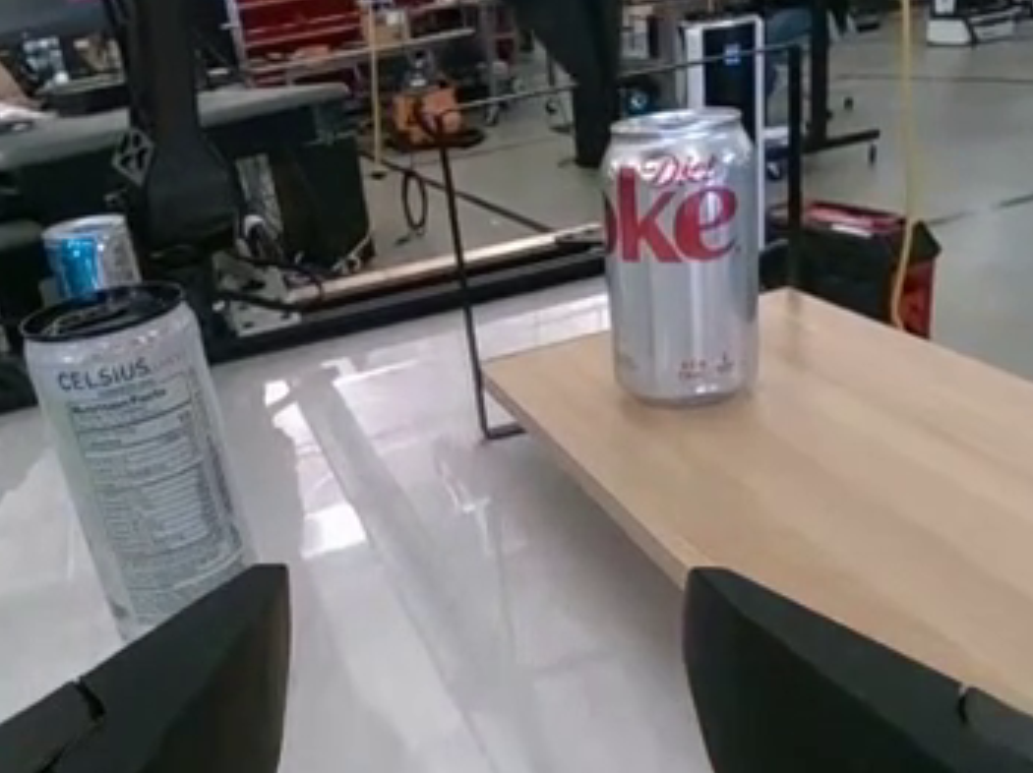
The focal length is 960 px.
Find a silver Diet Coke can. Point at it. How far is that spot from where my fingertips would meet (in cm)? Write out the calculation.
Where the fingertips would meet: pixel (496, 611), depth ≈ 10.9 cm
Silver Diet Coke can: pixel (677, 246), depth ≈ 41.5 cm
Ahead = object depth - fingertip depth = 41.5 - 10.9 = 30.6 cm
Right of the fingertips ≈ 10.8 cm
Down from the fingertips ≈ -10.6 cm
Distance = √(ahead² + right² + down²) = √(30.6² + 10.8² + (-10.6)²) = 34.1 cm
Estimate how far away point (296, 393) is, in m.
0.659
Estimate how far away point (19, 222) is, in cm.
111.6
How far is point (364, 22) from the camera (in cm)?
438.3
